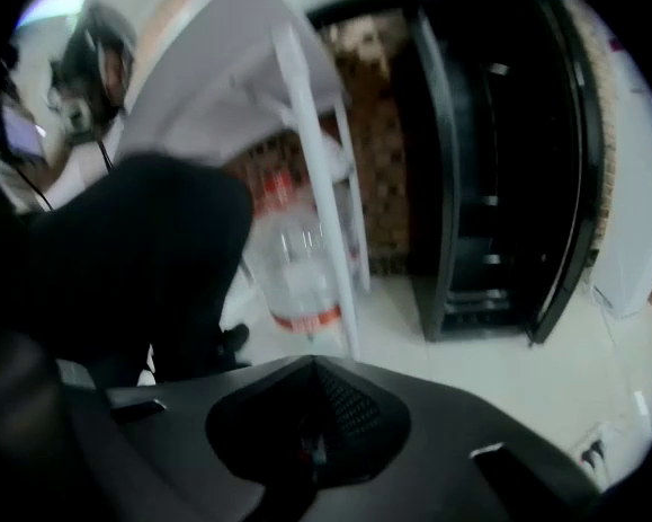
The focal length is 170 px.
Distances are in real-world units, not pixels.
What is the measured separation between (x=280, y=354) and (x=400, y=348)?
1.324 ft

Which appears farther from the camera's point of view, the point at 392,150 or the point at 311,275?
the point at 392,150

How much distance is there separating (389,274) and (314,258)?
0.568 metres

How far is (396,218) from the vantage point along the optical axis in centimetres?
67.8

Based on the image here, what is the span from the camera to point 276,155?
0.688m

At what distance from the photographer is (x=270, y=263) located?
1.108 ft

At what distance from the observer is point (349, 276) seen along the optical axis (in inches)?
12.87

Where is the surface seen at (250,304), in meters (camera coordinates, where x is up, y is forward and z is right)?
(-0.238, 0.858, -0.410)

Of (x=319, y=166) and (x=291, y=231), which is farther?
(x=291, y=231)

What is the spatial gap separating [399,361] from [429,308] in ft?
0.800

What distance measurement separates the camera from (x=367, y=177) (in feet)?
2.098

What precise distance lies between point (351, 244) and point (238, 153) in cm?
72.7

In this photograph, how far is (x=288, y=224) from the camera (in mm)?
329

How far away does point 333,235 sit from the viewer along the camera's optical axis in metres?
0.276

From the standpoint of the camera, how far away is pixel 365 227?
73.7 cm

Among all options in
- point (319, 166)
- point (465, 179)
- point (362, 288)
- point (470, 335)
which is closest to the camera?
point (319, 166)

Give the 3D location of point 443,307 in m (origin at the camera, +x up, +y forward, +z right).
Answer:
(-0.109, 0.366, 0.287)

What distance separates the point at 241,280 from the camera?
100.1cm

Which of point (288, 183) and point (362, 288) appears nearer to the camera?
point (288, 183)

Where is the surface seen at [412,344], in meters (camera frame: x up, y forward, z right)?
(-0.257, 0.471, 0.274)

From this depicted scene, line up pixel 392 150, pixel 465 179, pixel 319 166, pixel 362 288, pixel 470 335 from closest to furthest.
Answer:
1. pixel 319 166
2. pixel 465 179
3. pixel 470 335
4. pixel 392 150
5. pixel 362 288

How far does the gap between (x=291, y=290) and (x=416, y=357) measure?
0.415 meters

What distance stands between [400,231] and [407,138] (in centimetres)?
36.6
